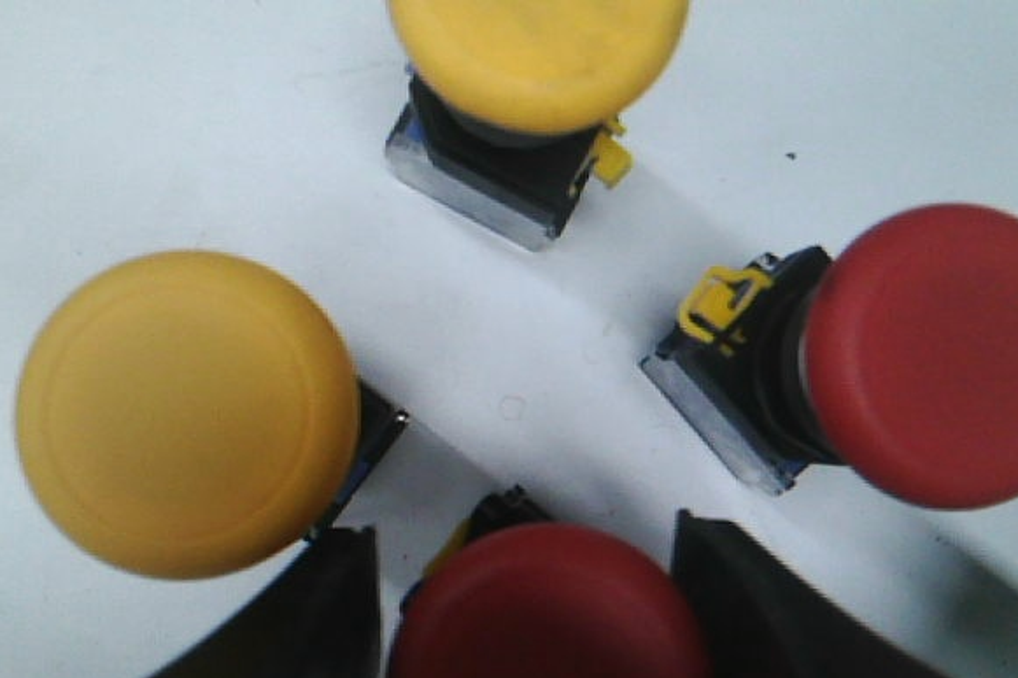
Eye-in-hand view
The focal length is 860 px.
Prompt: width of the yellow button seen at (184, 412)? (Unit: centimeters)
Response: 3.8

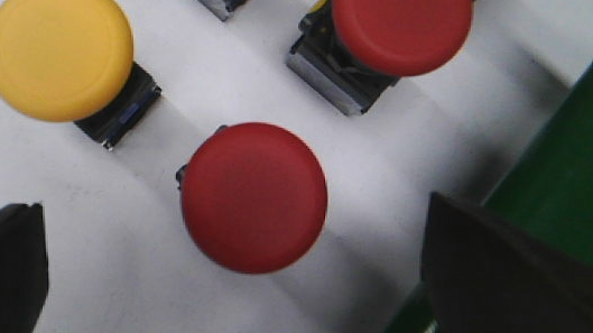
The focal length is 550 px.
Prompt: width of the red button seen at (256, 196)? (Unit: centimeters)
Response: 3.8

